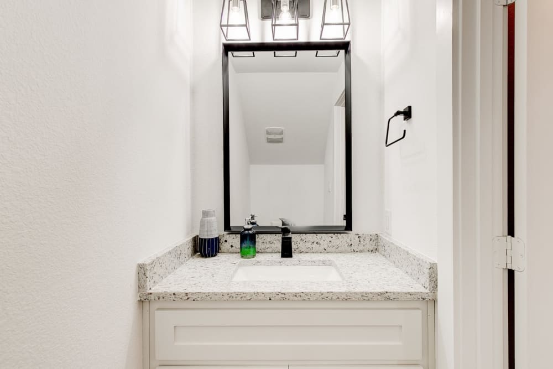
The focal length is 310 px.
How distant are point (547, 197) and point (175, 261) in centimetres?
121

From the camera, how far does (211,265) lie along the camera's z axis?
1.32 meters

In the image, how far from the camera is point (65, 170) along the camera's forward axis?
25.9 inches

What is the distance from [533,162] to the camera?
2.64 feet

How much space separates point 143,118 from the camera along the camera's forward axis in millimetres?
1025

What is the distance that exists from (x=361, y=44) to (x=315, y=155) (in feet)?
1.95

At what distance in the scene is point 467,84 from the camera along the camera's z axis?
878 mm

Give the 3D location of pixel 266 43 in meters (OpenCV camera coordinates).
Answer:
(-0.05, -0.70, 1.56)

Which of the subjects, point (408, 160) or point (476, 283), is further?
point (408, 160)

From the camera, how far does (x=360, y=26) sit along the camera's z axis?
157 cm

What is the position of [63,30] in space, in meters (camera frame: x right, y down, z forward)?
(-0.45, -0.32, 0.66)

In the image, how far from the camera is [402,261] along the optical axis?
121cm

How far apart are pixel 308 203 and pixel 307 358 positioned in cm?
75

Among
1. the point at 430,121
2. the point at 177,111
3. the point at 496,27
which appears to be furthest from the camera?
the point at 177,111

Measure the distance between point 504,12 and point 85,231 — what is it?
47.8 inches

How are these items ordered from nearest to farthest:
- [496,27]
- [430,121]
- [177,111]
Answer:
[496,27] < [430,121] < [177,111]

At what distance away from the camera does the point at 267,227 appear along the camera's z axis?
1583 mm

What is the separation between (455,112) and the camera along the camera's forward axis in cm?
89

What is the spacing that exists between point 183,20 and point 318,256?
1.26m

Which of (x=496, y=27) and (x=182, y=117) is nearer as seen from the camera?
(x=496, y=27)

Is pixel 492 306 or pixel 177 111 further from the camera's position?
pixel 177 111

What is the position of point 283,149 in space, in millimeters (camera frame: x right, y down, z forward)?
(35, -177, 1595)

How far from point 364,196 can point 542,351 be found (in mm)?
885
